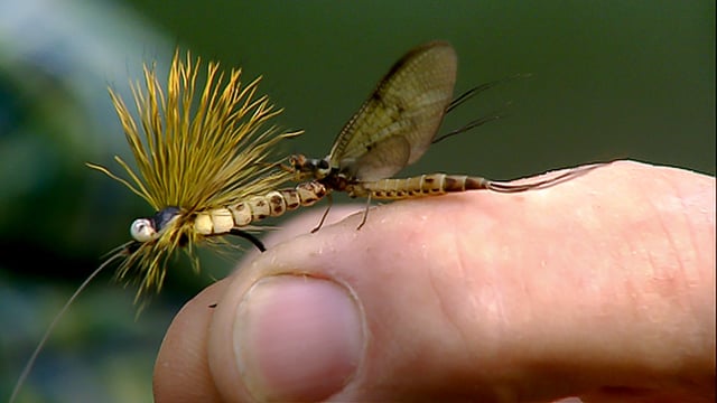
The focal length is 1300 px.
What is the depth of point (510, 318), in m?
0.115
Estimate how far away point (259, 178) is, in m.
0.137
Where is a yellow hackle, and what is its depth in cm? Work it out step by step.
Pixel: (193, 155)
Edge pixels: (139, 296), (233, 69)
Span in the image = sqrt((233 - 139)^2 + (296 - 69)^2) = 246 px
Physical span: about 2.5 cm
Distance = focal length * physical span / span in the image = 1300 * 2.5 / 246 = 13.2 cm
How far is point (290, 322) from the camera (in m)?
0.117
